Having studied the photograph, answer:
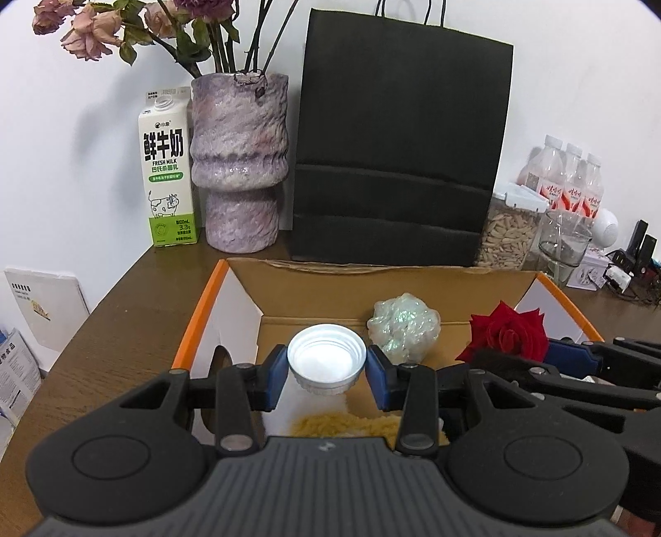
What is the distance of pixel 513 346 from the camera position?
15.2 cm

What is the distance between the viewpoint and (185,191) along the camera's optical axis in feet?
1.295

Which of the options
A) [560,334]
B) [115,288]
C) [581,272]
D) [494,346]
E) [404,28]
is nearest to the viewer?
[494,346]

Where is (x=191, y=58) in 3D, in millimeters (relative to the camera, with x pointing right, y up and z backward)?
(-162, 259, -271)

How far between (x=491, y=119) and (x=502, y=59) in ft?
0.275

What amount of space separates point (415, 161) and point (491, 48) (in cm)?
18.5

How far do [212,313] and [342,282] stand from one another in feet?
0.400

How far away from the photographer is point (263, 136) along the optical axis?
0.338 m

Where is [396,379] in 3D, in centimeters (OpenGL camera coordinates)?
(2.5, -3.7, -10.5)

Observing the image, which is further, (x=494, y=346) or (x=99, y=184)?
(x=99, y=184)

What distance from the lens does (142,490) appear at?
38 mm

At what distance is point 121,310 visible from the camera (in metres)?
0.298

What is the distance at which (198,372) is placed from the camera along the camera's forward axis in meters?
0.169

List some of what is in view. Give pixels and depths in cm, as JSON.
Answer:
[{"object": "white lid", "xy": [326, 362], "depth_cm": 13.9}, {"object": "box", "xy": [198, 313], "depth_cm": 19.7}]

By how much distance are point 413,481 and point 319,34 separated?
0.391 m

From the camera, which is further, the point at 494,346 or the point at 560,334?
the point at 560,334

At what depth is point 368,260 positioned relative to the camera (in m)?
0.416

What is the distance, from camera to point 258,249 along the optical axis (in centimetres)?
42.8
